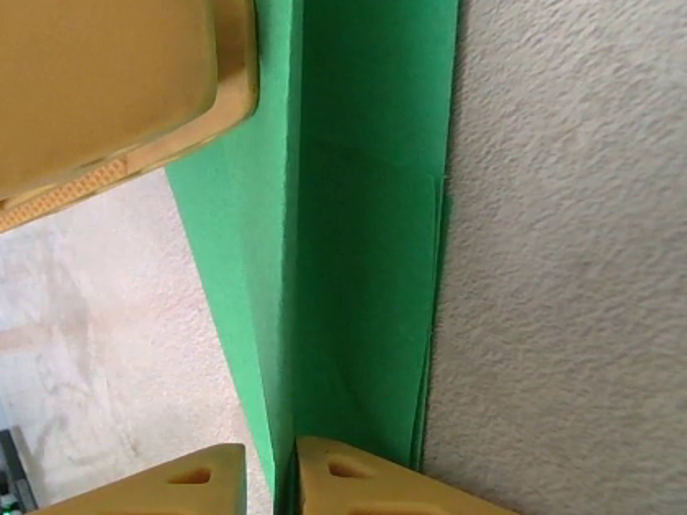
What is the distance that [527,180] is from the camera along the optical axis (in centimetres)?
6.6

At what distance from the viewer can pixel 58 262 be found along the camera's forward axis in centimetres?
25.0

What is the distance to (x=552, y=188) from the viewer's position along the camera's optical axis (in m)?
0.06

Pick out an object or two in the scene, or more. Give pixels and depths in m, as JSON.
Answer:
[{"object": "paper", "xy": [372, 94], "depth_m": 0.079}]

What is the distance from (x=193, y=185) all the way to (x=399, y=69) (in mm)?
58

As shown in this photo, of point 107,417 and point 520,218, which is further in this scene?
point 107,417

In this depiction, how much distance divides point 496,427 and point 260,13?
0.06 m

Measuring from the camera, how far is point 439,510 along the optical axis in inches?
2.89

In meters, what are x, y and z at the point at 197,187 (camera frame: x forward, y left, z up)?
(0.119, 0.028, 0.013)

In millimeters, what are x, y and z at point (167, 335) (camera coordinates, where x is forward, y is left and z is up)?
(158, 44, -20)

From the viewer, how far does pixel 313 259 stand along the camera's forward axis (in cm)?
9.1

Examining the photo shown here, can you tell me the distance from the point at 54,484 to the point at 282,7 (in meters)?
0.35

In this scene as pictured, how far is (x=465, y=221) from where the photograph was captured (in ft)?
0.24

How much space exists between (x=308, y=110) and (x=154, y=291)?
91 millimetres

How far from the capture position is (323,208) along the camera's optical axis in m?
0.09

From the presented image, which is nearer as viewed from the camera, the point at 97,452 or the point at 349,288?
the point at 349,288

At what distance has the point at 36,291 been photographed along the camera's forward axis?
0.982 feet

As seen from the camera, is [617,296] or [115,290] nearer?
[617,296]
